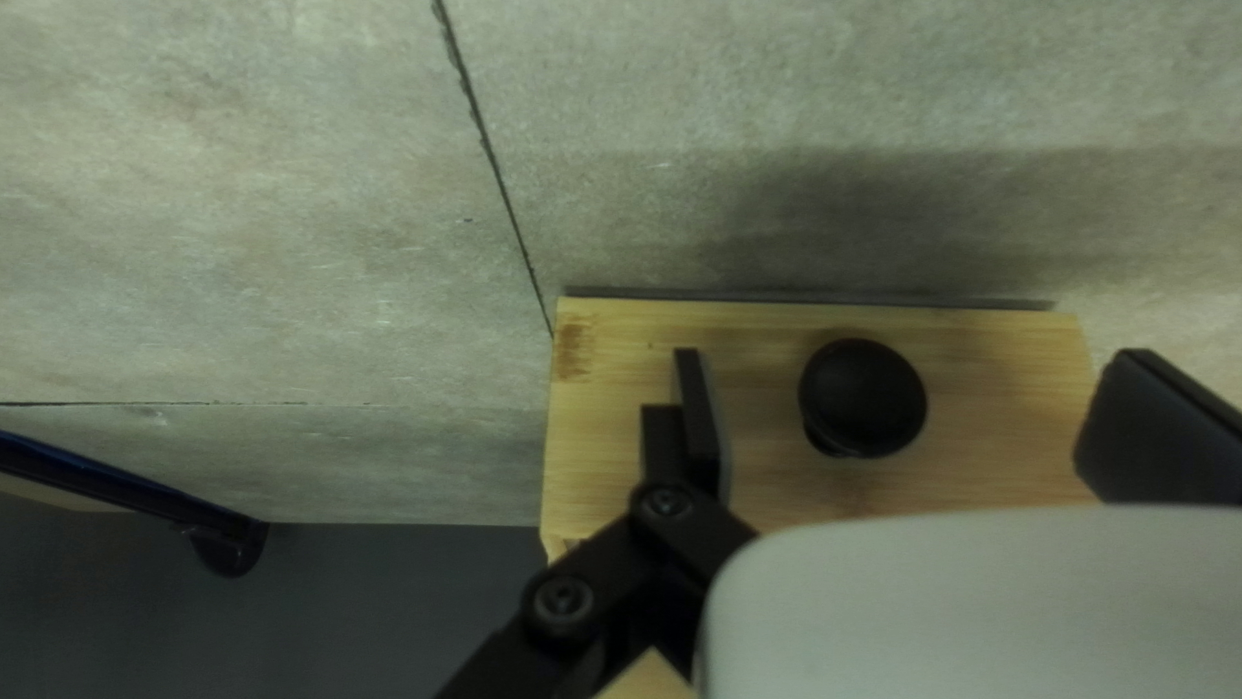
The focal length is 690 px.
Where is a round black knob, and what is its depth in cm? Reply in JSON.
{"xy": [862, 395], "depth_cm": 16.5}
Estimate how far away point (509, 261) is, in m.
0.195
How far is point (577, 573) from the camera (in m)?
0.098
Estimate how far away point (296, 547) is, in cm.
61.7
